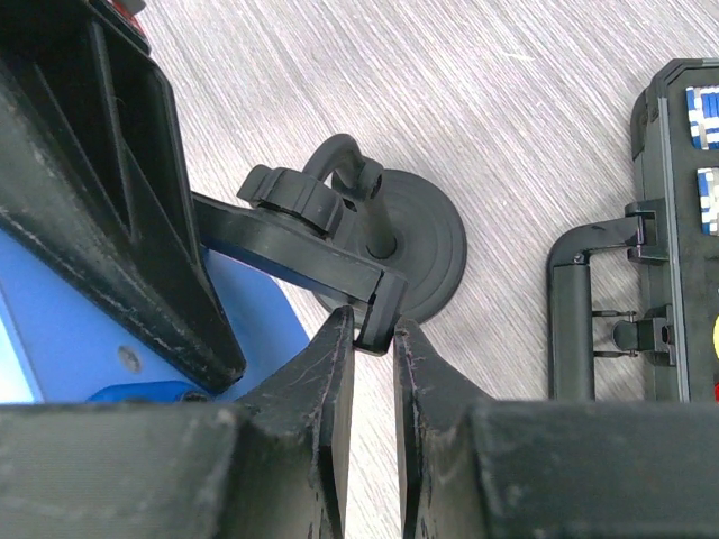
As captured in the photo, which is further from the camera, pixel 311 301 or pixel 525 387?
pixel 311 301

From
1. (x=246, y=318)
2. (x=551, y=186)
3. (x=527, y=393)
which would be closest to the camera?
(x=246, y=318)

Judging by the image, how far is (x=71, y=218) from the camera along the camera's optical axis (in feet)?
0.265

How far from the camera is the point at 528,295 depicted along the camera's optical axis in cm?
31.9

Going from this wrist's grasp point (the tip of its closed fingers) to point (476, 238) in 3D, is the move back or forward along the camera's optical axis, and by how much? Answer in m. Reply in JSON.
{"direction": "forward", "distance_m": 0.182}

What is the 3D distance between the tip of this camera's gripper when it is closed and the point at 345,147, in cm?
7.1

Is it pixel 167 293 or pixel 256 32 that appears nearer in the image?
pixel 167 293

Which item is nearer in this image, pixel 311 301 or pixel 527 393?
pixel 527 393

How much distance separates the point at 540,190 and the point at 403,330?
245 millimetres

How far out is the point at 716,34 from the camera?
332 mm

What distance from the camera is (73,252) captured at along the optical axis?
3.30 inches

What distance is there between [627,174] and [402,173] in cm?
15.5

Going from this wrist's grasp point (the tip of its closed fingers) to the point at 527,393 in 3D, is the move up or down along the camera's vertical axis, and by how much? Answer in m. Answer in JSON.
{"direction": "down", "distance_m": 0.063}

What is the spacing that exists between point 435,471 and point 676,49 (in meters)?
0.402

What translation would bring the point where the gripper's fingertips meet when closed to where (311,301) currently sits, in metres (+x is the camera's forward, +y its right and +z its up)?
(0.193, -0.038, -0.005)

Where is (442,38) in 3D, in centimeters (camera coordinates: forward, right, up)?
(36.4, 6.3, 17.5)

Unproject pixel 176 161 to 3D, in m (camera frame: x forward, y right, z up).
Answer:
(0.121, -0.045, 0.027)

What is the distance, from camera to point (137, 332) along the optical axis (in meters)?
0.096

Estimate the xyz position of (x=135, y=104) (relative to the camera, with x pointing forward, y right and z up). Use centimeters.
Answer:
(12.1, -5.5, 4.0)

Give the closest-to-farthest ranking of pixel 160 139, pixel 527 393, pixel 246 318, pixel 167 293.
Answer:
1. pixel 167 293
2. pixel 160 139
3. pixel 246 318
4. pixel 527 393

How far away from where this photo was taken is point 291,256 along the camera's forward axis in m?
0.128

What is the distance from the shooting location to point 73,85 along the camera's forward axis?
0.333 ft

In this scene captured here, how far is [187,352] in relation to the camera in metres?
0.102

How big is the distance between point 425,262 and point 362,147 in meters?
0.100

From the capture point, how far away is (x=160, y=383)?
95 millimetres

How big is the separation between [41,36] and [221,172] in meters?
0.278

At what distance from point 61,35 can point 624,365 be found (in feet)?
1.058
